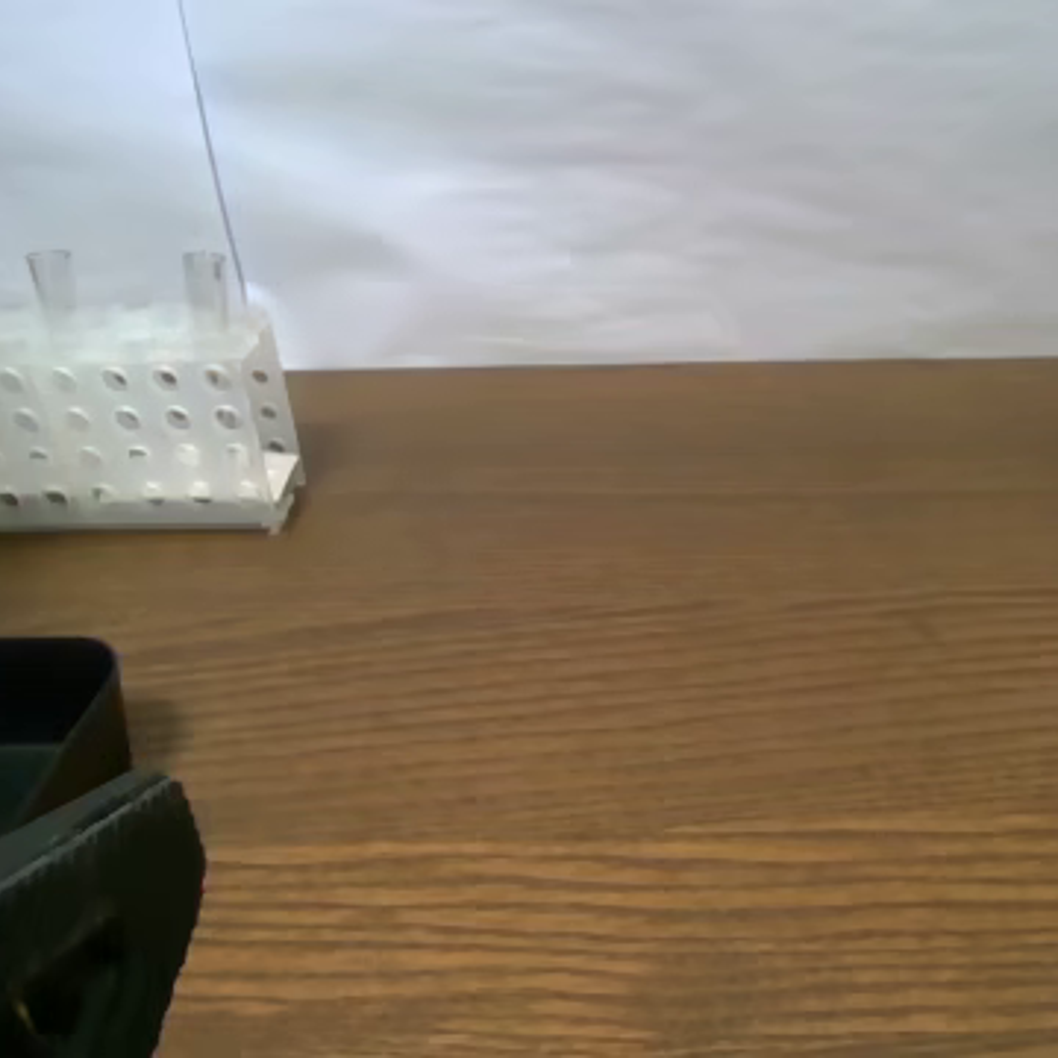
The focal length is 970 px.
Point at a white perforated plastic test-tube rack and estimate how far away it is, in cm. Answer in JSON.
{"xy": [60, 421], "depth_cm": 43.0}
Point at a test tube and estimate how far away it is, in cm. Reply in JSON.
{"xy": [204, 277], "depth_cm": 48.6}
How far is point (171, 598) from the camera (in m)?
0.415
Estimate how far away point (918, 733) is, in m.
0.348
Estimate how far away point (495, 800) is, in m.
0.320
